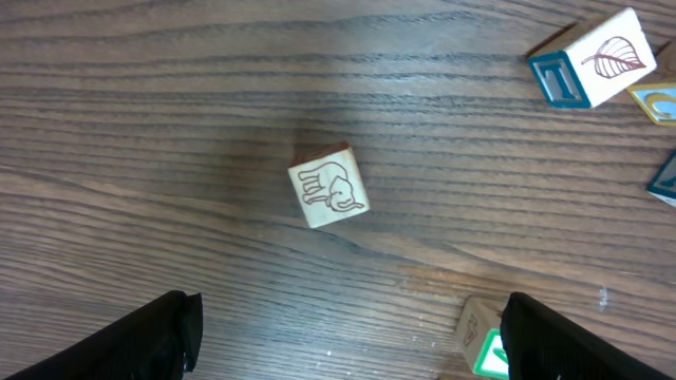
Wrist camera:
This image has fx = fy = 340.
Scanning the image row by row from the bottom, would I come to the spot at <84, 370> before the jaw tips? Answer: Yes.
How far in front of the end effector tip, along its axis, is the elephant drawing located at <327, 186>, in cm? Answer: 6.9 centimetres forward.
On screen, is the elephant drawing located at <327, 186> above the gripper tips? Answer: Yes.
